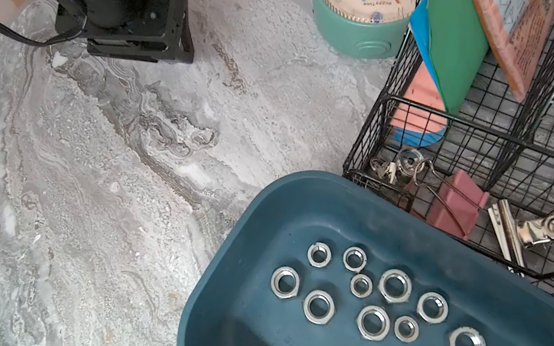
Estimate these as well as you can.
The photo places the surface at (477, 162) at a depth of 0.304 metres.
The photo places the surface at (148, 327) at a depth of 0.298 metres.
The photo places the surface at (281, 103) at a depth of 0.361 metres.
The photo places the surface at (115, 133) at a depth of 0.381 metres.
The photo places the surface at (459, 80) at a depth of 0.273 metres.
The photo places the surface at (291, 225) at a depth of 0.296 metres.
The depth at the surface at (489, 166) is 0.301 metres.
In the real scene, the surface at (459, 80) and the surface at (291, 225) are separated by 0.161 metres, point to point.
